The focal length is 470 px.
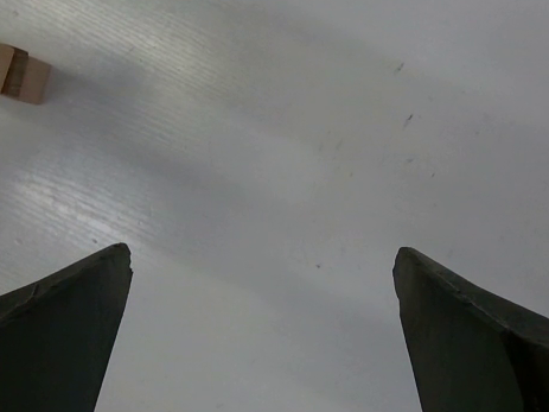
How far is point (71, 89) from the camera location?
12.85 inches

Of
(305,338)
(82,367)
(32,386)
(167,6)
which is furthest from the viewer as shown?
(305,338)

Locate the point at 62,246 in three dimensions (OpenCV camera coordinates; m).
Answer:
(-0.155, 0.029, 0.340)

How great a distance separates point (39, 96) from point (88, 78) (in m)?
0.036

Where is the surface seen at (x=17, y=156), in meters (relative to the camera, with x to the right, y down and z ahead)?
(-0.184, -0.036, 0.332)

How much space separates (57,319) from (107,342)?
33 millimetres

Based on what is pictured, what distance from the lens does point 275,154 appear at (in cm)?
33.1

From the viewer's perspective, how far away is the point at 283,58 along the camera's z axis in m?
0.323

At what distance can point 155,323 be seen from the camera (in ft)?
1.136

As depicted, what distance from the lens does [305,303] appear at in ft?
1.128

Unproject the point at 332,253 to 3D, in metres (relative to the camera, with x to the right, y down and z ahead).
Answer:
(0.042, 0.034, 0.339)

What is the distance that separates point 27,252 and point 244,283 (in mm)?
160

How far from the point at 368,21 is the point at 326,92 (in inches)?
2.20

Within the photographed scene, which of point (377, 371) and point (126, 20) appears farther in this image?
point (377, 371)

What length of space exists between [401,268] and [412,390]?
0.251 m

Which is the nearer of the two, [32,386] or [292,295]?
[32,386]

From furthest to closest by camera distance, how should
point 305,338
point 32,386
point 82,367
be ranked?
point 305,338
point 82,367
point 32,386

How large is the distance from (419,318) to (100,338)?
0.085 metres

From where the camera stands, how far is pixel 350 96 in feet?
1.070

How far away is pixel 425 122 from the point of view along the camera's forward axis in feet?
1.076

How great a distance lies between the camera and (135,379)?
1.153 ft

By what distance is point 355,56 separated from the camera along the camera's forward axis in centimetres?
32.3
